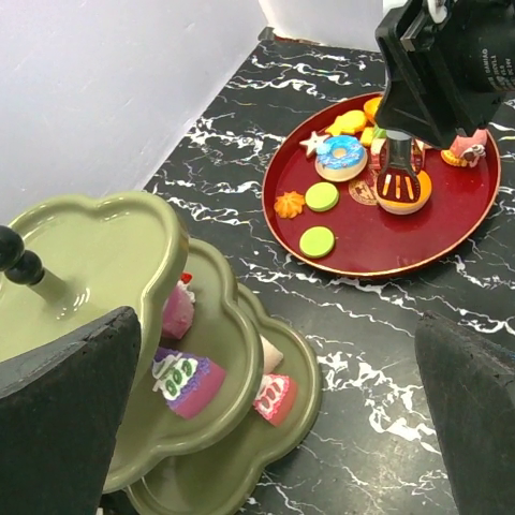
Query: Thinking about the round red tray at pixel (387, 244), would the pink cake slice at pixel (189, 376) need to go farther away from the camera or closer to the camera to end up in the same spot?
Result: Farther
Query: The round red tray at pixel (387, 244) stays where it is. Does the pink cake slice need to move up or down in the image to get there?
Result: Up
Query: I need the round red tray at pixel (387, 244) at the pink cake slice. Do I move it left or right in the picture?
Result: Left
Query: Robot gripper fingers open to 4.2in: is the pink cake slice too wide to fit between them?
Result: No
